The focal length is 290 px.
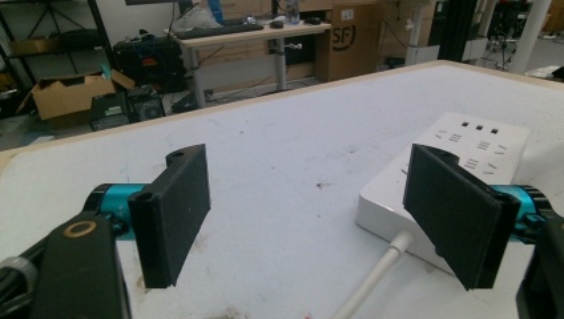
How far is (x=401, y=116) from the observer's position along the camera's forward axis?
1.360ft

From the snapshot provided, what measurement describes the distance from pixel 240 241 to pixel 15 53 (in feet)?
10.237

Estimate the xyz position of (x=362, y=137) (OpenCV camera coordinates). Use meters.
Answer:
(0.101, -0.027, 0.365)

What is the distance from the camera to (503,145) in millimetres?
276

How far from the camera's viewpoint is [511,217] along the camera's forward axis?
2.55 inches

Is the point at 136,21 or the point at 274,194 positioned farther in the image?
the point at 136,21

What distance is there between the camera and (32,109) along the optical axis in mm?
2341

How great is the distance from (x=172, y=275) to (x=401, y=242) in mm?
167

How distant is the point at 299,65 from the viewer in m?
2.720

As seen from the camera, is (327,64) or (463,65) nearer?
(463,65)

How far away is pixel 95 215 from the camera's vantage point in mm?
67

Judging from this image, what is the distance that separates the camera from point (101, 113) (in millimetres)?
1381

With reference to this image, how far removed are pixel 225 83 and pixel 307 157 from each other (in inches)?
68.20

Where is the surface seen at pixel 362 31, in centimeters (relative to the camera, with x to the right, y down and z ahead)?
(71.1, -113.8, 255.3)

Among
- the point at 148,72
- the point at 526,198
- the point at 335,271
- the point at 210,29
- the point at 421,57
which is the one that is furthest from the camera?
the point at 148,72

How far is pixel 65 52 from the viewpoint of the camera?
244.7cm

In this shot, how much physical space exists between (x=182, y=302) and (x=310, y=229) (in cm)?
10.6
